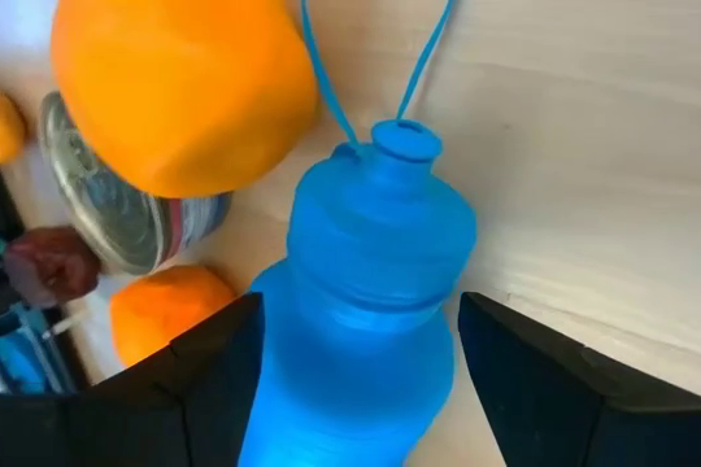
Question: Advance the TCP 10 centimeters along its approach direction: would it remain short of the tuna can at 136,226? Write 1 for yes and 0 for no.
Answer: 0

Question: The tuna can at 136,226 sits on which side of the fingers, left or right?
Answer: Left for the tuna can at 136,226.

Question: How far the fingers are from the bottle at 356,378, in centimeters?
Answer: Around 1.7 centimeters, I'd say.

